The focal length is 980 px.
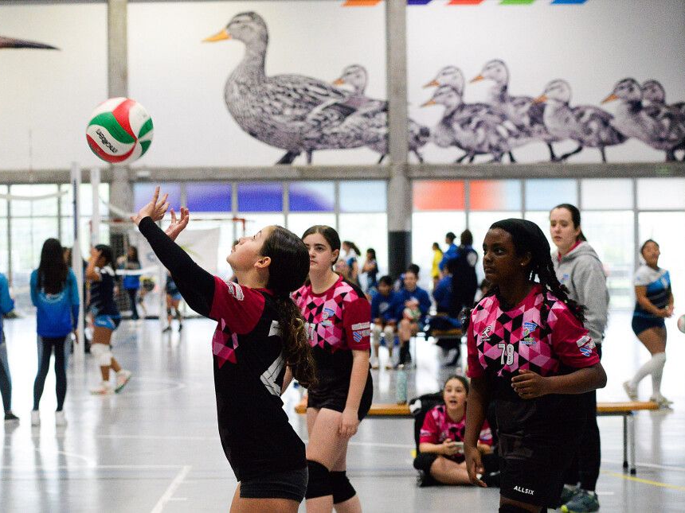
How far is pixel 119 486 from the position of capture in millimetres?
6708

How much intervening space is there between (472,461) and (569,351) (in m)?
0.57

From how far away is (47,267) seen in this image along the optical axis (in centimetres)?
913

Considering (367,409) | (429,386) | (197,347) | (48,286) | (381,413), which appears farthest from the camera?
(197,347)

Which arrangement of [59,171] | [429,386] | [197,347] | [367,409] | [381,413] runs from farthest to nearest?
[59,171] → [197,347] → [429,386] → [381,413] → [367,409]

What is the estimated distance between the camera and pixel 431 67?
1005 inches

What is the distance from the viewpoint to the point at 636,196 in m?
26.1

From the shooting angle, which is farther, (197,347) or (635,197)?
(635,197)

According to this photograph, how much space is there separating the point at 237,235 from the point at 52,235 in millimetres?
4815

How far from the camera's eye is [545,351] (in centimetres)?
355

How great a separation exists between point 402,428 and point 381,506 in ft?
9.86

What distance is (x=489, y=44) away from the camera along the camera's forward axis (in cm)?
2576

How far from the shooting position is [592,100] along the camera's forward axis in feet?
84.3

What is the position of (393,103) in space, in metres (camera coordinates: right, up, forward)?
(1.29, 3.92, 25.31)

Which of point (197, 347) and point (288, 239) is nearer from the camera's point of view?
point (288, 239)

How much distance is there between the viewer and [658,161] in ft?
84.7

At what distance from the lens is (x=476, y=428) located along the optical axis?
3.77m

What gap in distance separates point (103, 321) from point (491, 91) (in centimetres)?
1674

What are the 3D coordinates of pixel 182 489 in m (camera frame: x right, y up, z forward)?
(-1.08, -1.58, 6.61)

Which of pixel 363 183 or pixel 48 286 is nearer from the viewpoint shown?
pixel 48 286

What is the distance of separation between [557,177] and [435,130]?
3.39 m

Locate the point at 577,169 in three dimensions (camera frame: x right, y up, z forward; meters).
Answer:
(6.01, 2.25, 25.52)

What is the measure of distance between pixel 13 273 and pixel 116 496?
21.0 meters
